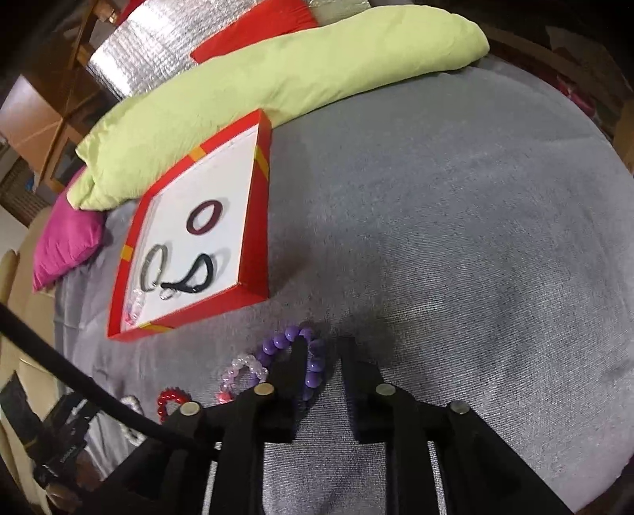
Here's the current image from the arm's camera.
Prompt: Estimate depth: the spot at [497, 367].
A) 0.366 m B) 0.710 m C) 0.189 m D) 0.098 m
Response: D

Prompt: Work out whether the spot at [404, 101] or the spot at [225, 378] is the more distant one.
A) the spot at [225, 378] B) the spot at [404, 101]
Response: B

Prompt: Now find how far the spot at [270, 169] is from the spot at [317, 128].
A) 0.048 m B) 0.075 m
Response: B

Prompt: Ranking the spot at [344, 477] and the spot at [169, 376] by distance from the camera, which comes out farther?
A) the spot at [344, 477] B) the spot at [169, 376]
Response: B

